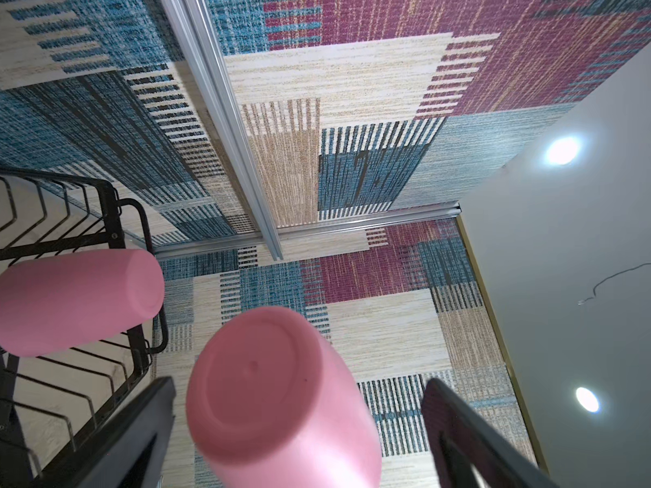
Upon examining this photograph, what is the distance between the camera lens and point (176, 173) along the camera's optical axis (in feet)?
1.679

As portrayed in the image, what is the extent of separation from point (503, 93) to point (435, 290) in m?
0.518

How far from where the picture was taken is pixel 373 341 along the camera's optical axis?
78.0cm

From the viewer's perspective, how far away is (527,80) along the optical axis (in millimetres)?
419

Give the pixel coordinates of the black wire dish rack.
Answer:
(109, 190)

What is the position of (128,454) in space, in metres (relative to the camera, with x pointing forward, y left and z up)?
(0.063, 0.048, -0.048)

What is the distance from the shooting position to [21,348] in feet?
0.629

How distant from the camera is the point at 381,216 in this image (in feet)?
2.800

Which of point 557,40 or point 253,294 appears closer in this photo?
point 557,40

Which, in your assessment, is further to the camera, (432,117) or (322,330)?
(322,330)

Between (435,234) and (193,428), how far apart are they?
87.6cm

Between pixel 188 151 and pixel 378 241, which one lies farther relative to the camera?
pixel 378 241

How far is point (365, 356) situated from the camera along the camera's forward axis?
769 millimetres

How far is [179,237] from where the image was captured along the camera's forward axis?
0.779 metres

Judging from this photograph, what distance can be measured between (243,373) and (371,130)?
0.450 metres

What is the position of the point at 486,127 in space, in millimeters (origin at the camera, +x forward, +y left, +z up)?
(512, -283, 197)

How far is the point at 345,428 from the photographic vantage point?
4.47 inches

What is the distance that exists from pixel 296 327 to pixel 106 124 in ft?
1.468
